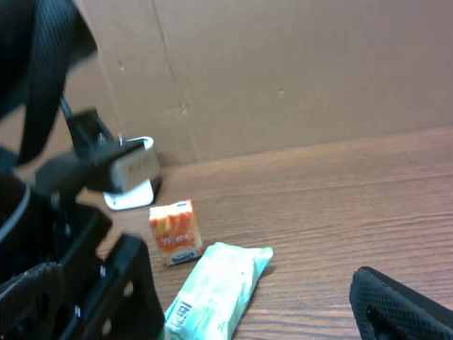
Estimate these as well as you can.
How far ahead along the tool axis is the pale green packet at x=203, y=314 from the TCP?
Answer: Something like 130 millimeters.
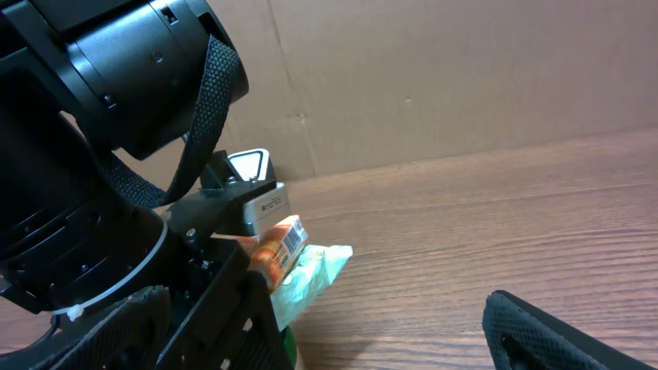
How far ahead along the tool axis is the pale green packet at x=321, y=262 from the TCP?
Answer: Something like 117 millimeters.
